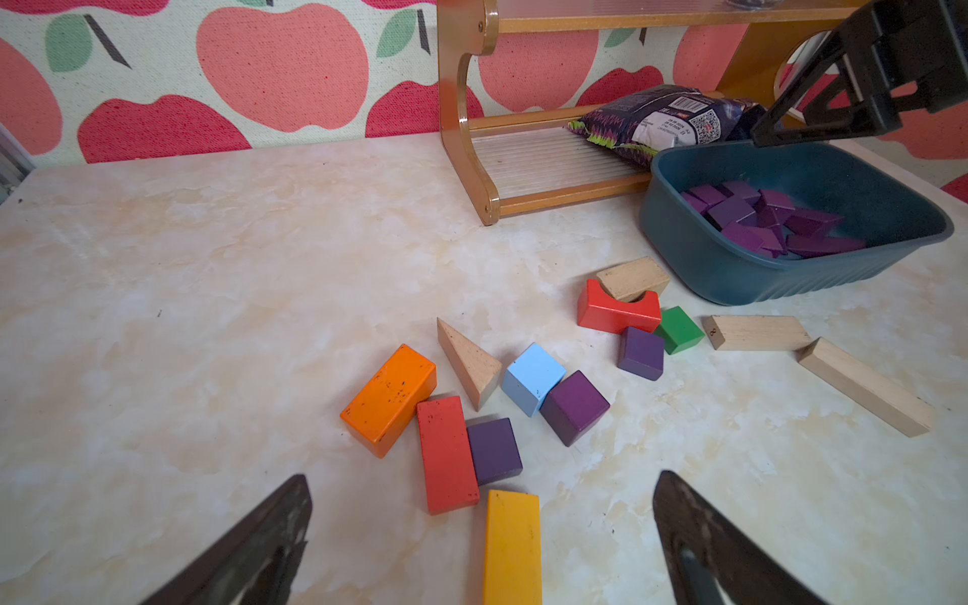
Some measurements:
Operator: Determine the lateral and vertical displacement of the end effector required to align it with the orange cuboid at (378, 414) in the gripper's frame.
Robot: The in-plane displacement from the gripper axis to the orange cuboid at (378, 414) amounts to 60mm left and 65mm down.
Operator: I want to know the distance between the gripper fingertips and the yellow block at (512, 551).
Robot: The straight-line distance between the gripper tips and the yellow block at (512, 551) is 114mm.
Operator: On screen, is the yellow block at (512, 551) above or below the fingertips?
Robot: In the frame, the yellow block at (512, 551) is below the fingertips.
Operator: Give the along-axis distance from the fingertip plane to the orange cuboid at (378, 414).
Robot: The gripper's remaining advance to be level with the orange cuboid at (378, 414) is 90mm.
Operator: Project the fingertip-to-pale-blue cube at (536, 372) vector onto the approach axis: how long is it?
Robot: The remaining forward travel before the fingers are even with the pale-blue cube at (536, 372) is 119mm.
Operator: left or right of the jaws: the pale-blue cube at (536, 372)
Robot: To center on the pale-blue cube at (536, 372), the arm must translate right.
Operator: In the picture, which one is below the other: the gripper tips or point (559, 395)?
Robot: The gripper tips appear below point (559, 395) in the picture.
